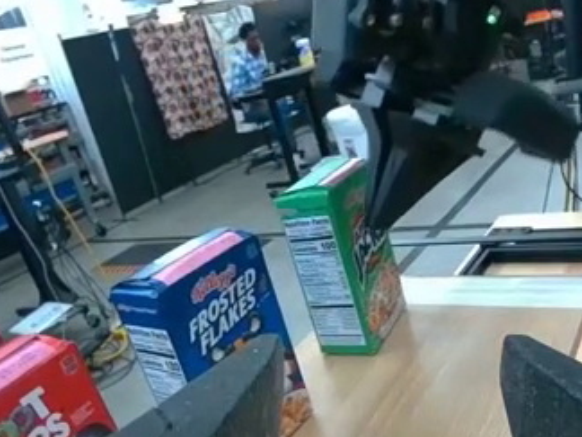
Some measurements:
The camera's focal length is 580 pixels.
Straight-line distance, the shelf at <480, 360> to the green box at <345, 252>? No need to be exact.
~109 millimeters

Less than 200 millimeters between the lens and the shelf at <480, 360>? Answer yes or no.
no

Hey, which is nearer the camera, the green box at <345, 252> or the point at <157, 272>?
the point at <157, 272>

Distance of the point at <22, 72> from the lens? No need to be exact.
~5014 millimeters

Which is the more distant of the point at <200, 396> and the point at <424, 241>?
the point at <424, 241>

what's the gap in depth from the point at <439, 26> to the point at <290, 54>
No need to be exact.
~4416 millimeters

